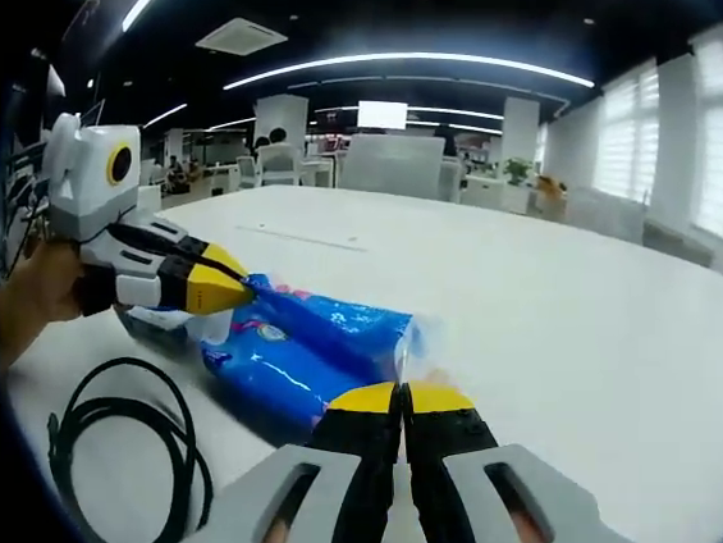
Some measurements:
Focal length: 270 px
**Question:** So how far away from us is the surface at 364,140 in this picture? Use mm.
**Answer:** About 1160 mm.

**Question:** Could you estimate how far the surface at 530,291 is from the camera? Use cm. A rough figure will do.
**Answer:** About 30 cm.

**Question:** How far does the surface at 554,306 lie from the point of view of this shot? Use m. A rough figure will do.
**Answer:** About 0.26 m.

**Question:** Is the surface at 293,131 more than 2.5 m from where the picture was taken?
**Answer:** Yes.

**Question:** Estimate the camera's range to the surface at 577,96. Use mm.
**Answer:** About 2898 mm.

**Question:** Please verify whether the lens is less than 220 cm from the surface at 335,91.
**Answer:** No.

